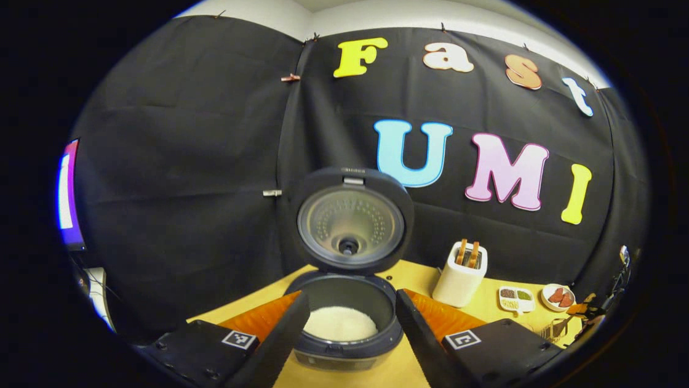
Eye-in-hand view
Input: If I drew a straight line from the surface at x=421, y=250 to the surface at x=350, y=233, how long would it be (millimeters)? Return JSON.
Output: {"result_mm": 505}
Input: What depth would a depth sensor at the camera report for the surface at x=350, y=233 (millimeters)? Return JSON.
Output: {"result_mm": 376}
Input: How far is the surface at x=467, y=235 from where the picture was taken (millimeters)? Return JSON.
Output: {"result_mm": 645}
